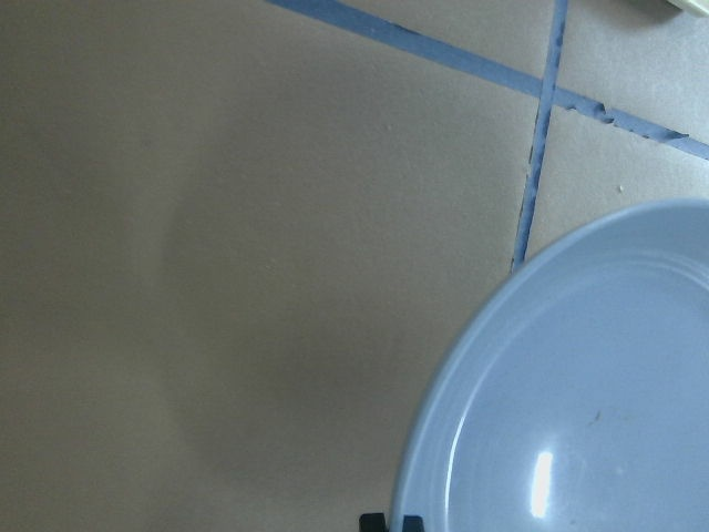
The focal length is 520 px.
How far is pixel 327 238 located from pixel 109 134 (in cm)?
9.3

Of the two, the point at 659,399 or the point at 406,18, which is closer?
the point at 659,399

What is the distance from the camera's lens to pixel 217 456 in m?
0.213

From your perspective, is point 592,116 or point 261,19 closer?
point 261,19

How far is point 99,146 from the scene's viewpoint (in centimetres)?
17.6

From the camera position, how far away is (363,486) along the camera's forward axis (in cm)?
25.1

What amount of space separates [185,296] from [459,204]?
0.139m

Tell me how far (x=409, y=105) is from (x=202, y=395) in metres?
0.154

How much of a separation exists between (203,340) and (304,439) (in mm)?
67

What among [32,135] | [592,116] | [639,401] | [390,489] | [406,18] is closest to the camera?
[32,135]

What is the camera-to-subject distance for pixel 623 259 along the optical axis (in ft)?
0.600

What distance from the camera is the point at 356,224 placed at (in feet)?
0.756

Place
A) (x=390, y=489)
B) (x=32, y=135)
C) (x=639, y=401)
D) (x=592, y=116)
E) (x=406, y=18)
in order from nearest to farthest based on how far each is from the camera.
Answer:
1. (x=32, y=135)
2. (x=639, y=401)
3. (x=406, y=18)
4. (x=390, y=489)
5. (x=592, y=116)

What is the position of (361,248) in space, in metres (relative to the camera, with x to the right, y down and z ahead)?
(0.003, -0.009, 0.234)

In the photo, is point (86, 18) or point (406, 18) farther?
point (406, 18)

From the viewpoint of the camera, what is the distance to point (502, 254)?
0.910 feet

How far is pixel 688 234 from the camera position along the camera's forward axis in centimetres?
18.6

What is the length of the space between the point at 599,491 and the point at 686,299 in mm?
78

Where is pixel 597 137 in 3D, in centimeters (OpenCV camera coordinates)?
(14.3, -7.7, 30.3)

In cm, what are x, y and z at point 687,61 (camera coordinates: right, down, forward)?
(22.0, -13.7, 33.9)

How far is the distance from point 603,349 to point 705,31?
288 millimetres

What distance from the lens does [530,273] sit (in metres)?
0.171

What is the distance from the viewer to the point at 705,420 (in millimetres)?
198
